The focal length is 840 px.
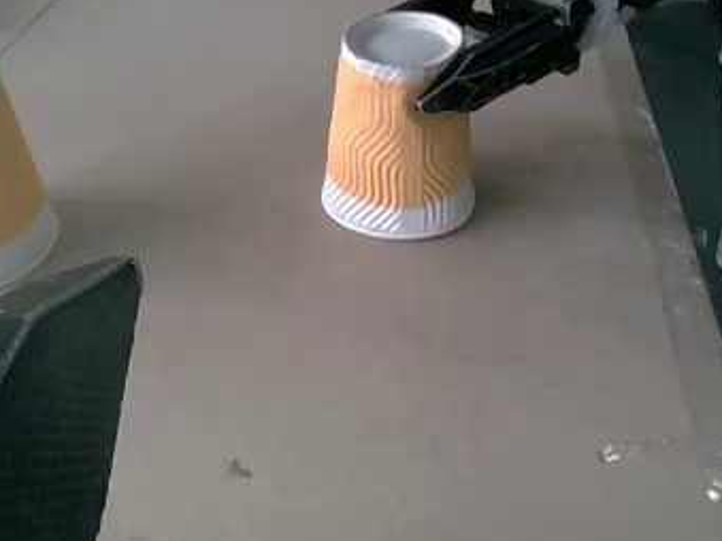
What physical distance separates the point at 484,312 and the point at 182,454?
0.443 ft

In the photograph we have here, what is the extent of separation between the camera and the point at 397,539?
0.265m

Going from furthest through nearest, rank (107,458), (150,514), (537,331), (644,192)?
(644,192) > (537,331) > (150,514) > (107,458)

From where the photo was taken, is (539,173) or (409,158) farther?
(539,173)

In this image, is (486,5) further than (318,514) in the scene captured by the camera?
Yes

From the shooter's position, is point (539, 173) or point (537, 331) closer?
point (537, 331)

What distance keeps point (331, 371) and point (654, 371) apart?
12.4 cm

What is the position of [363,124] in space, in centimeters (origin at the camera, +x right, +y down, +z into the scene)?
(0.1, -6.2, 35.1)

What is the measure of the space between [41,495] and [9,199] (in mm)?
289

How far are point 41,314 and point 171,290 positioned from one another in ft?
0.916

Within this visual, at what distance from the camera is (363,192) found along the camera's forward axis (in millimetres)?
369

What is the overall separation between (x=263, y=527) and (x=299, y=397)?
0.055m

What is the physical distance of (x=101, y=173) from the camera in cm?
41.0

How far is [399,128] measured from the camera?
1.139 feet

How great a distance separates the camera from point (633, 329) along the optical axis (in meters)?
0.341

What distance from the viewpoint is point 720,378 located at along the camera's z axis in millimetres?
323

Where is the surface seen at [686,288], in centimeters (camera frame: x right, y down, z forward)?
(13.9, 0.8, 35.9)

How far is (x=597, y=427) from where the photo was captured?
30.2cm

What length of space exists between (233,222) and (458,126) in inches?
4.39

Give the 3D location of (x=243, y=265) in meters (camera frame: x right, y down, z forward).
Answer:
(-0.050, -0.003, 0.364)

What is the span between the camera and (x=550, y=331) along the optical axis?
0.340 meters

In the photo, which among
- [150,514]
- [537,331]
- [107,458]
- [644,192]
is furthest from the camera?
[644,192]

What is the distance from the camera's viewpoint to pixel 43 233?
1.184 ft
